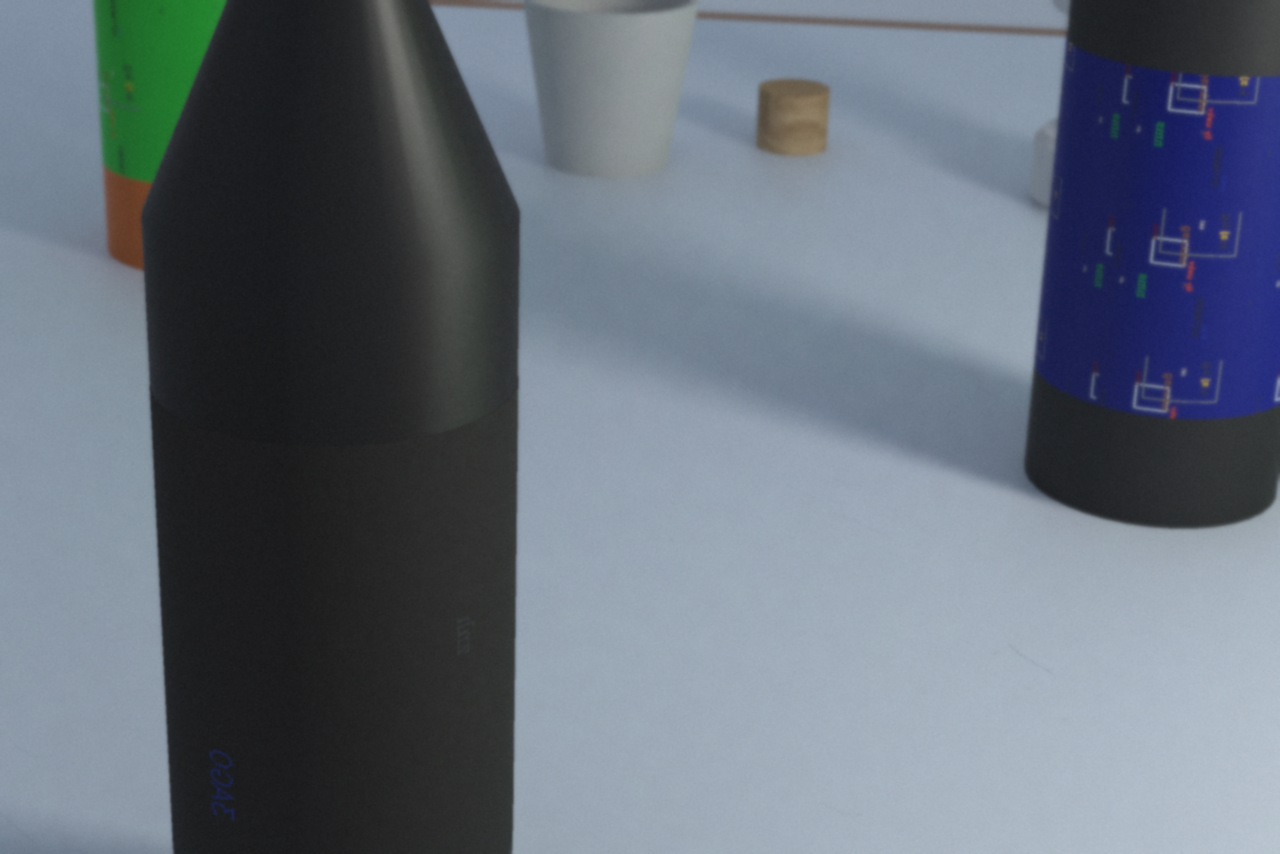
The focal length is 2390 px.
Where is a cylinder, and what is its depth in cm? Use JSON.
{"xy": [792, 117], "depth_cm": 120.7}
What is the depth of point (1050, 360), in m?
0.812
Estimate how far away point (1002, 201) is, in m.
1.151
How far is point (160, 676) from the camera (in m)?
0.686
